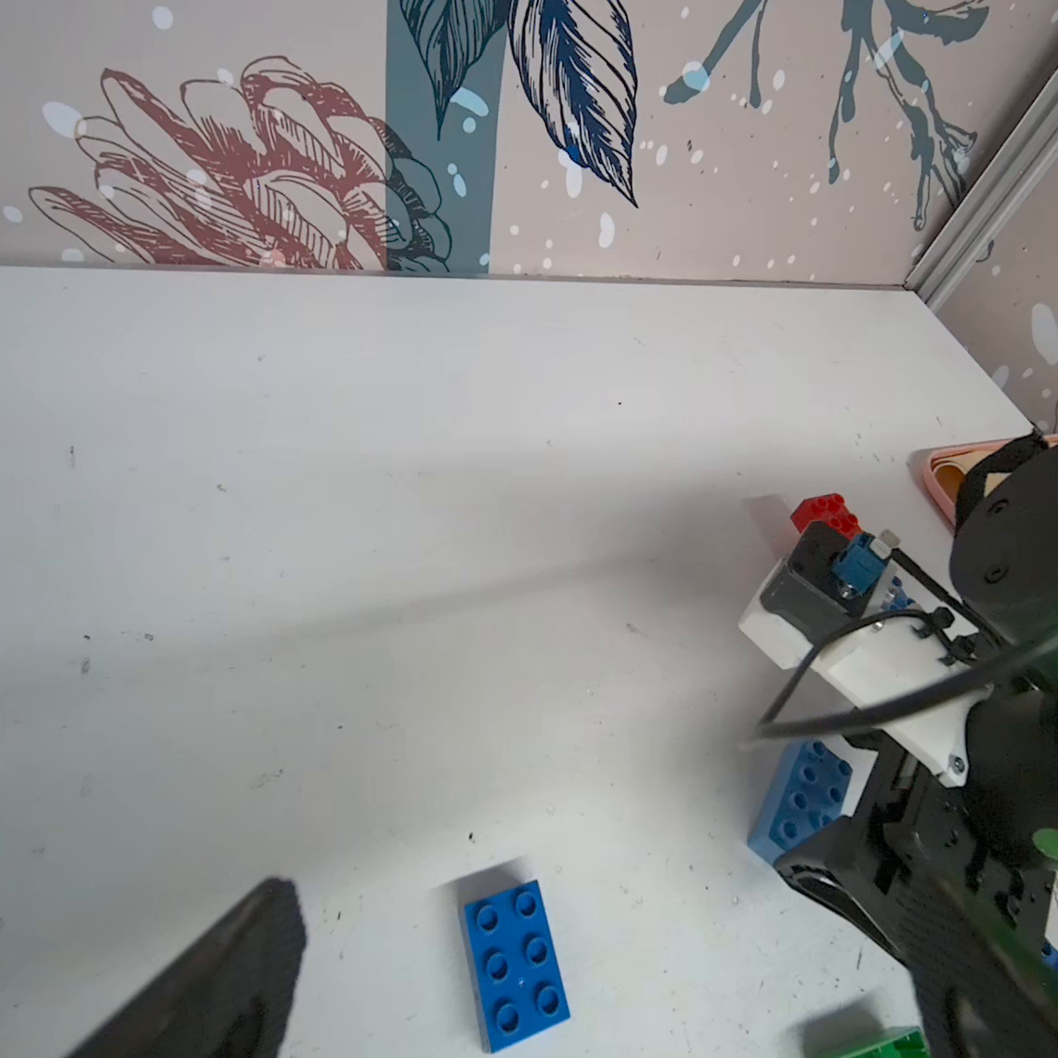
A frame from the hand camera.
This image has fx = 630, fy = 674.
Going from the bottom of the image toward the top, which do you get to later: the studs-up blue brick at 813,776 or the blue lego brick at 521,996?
The studs-up blue brick
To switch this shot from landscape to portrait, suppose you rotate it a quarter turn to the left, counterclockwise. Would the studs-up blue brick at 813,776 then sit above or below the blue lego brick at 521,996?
Above
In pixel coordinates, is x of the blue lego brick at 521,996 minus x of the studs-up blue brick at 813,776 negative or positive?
Negative
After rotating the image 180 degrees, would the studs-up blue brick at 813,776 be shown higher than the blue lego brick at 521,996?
No
